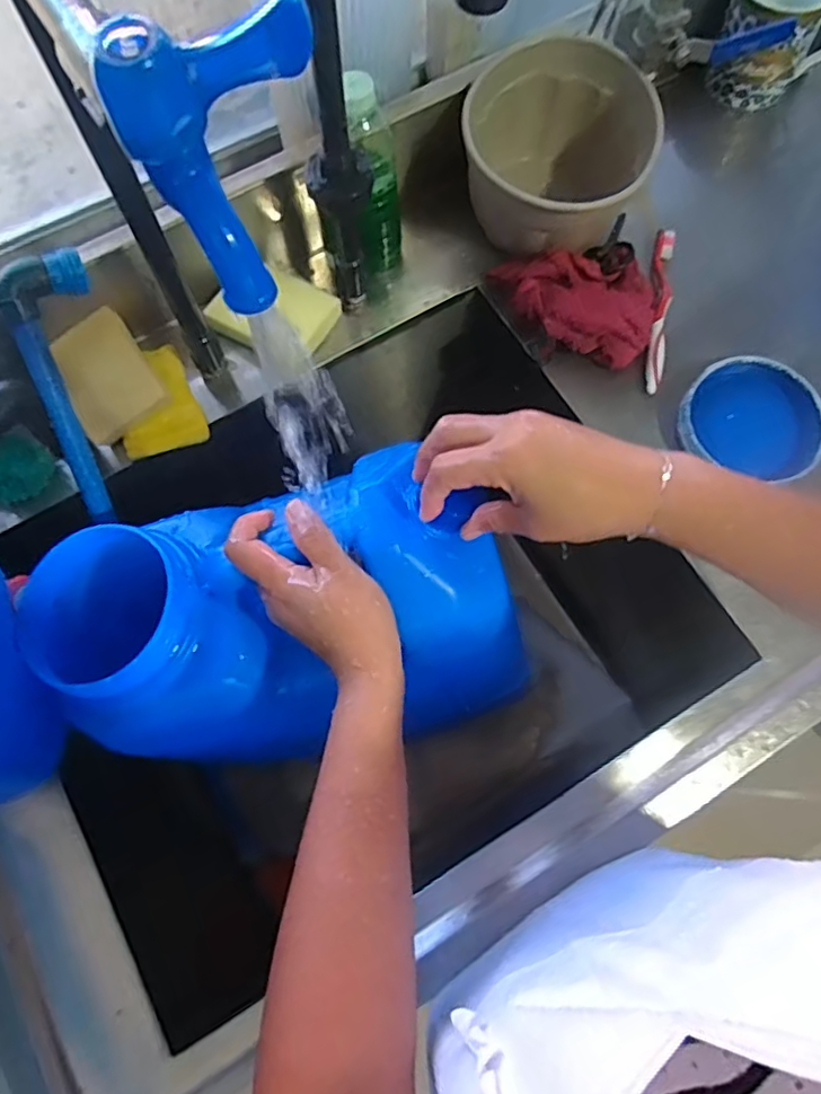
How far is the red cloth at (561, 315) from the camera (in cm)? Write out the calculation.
Edges: (494, 296), (656, 296)
Actual span parallel to the image plane ≈ 14.9 cm
Span in pixels = 656 - 494 = 162 px
Focal length ≈ 660 px
Distance from the camera = focal length · actual span / span in pixels = 660 · 14.9 / 162 = 60.7 cm
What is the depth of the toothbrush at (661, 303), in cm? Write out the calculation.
Edges: (665, 229), (653, 395)
Actual span parallel to the image plane ≈ 15.6 cm
Span in pixels = √((665 - 653)² + (395 - 229)²) = 166 px
Distance from the camera = focal length · actual span / span in pixels = 660 · 15.6 / 166 = 62.0 cm
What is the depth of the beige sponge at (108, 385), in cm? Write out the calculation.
Edges: (73, 325), (133, 424)
Actual span parallel to the image plane ≈ 10.0 cm
Span in pixels = √((133 - 73)² + (424 - 325)²) = 116 px
Distance from the camera = focal length · actual span / span in pixels = 660 · 10.0 / 116 = 56.9 cm
